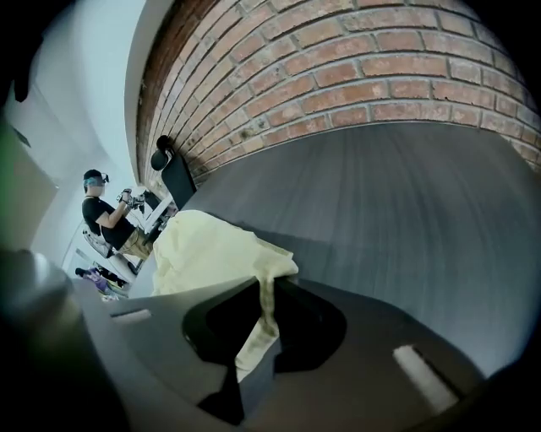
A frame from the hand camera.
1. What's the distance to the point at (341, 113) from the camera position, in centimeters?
Roughly 26.9 cm.
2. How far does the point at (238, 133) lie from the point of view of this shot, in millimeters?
466 mm.
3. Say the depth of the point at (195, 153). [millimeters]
Maybe 678 mm.
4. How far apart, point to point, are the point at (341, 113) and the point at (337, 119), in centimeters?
Around 2.1 cm.
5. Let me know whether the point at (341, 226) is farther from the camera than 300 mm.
no
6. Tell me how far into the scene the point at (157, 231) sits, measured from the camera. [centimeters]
Its depth is about 85.8 cm.
